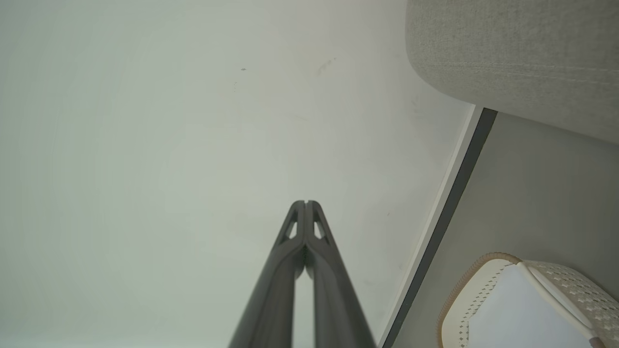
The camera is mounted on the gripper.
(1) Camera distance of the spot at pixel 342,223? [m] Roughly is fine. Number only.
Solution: 0.69
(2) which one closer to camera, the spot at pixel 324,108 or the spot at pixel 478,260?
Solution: spot at pixel 478,260
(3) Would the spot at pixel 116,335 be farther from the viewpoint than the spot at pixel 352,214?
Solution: yes
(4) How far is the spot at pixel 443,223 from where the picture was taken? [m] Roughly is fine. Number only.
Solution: 0.71
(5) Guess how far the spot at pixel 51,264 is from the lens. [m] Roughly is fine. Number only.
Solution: 0.67
